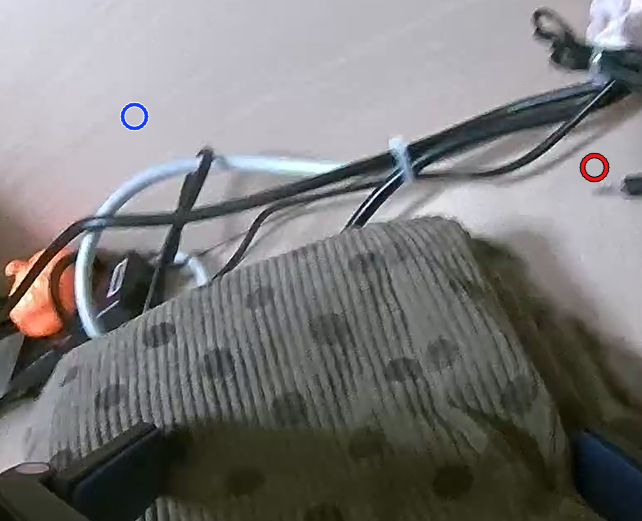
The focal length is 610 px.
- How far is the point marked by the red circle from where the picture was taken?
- Approximately 227 mm
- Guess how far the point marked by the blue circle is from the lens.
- Approximately 308 mm
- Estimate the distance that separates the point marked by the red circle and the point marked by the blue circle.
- Approximately 221 mm
